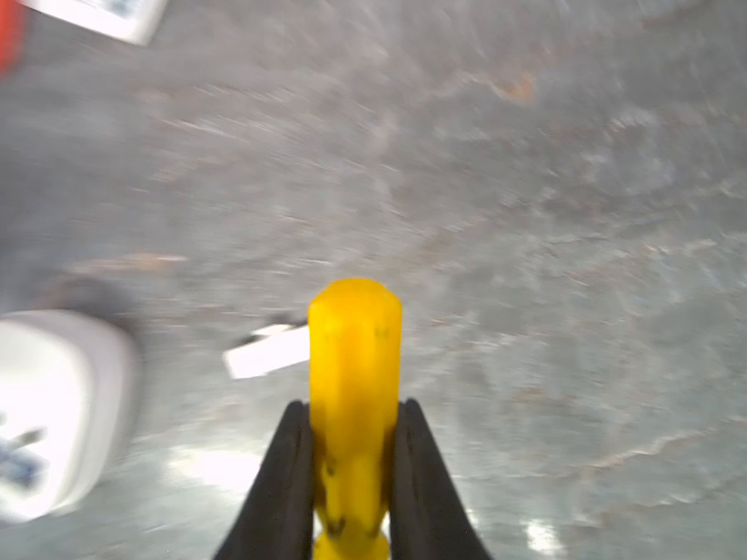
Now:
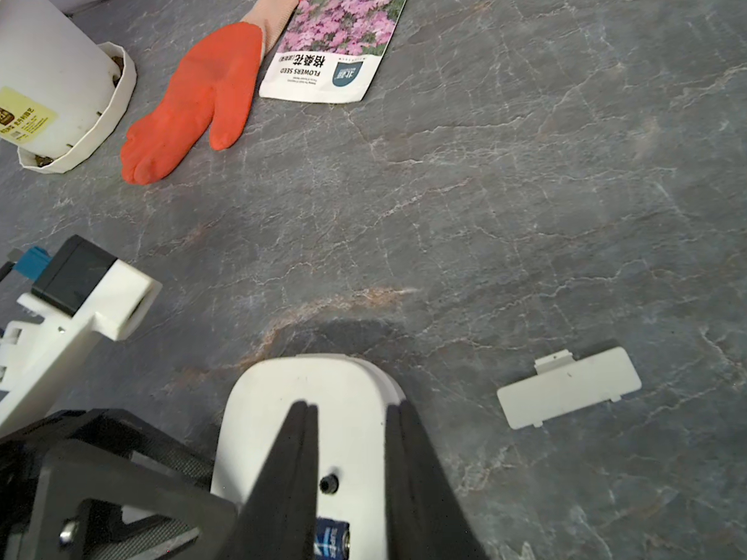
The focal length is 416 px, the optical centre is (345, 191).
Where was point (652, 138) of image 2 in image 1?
[386, 136]
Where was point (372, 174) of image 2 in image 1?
[149, 132]
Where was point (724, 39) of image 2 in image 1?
[465, 41]
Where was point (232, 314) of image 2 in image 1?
[10, 266]
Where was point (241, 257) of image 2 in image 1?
[16, 208]
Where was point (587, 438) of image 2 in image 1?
[288, 385]
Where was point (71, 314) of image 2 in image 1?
moved
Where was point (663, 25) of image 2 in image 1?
[425, 10]
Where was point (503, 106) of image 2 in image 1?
[276, 75]
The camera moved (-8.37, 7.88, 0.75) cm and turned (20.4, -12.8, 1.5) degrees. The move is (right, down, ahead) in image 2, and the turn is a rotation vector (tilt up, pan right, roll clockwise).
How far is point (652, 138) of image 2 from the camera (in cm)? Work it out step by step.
Same point in image 1: (386, 136)
Lens distortion: small
With the camera's turn undone = (386, 136) rotated by (-20.4, 12.8, -1.5) degrees = (487, 285)
Disparity in x = 487 - 652 = -165 px
Pixels from centre = 487 - 345 = 142 px
Depth = (focal length * move right - pixels from centre * move ahead) / disparity = (416 * (-8.37) - 142 * 0.75) / (-165) = (-3481.92 - 106.5) / (-165) = -3588.42 / (-165) = 21.7 cm
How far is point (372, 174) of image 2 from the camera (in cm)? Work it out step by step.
Same point in image 1: (149, 132)
Lens distortion: small
With the camera's turn undone = (149, 132) rotated by (-20.4, 12.8, -1.5) degrees = (253, 285)
Disparity in x = 253 - 372 = -119 px
Pixels from centre = 253 - 345 = -92 px
Depth = (focal length * move right - pixels from centre * move ahead) / disparity = (416 * (-8.37) - (-92) * 0.75) / (-119) = (-3481.92 - (-69)) / (-119) = -3412.92 / (-119) = 28.7 cm
